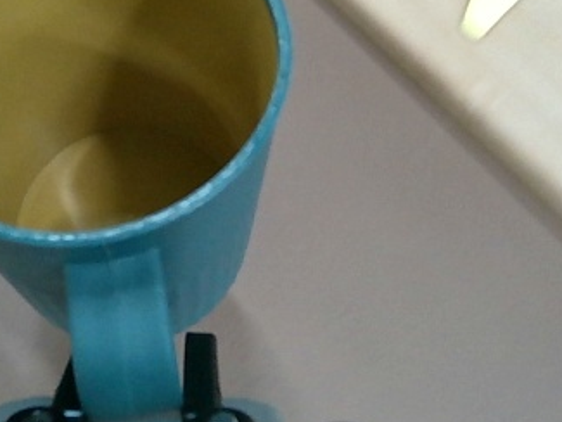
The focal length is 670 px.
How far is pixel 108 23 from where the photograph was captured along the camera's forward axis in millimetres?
171

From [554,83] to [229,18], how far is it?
0.723ft

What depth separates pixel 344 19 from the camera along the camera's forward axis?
33.5 centimetres

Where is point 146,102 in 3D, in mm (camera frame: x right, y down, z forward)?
(-42, -34, 204)

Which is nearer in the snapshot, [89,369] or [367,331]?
[89,369]

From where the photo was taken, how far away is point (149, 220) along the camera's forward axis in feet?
0.362

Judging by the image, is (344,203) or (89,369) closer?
(89,369)

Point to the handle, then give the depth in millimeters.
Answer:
(121, 329), 116 millimeters

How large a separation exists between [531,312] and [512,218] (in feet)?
0.135

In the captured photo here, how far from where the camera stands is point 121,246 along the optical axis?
0.112 meters

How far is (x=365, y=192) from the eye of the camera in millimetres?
299

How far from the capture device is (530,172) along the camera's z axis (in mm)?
310

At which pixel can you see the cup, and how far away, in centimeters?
(87, 87), 19.2 centimeters

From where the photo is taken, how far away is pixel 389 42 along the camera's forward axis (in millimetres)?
323

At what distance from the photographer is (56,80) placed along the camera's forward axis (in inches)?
7.13

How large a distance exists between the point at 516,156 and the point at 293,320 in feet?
0.416

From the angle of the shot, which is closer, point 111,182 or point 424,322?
point 111,182

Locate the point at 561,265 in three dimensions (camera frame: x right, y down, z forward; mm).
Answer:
(118, 22, 307)

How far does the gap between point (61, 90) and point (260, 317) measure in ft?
0.401
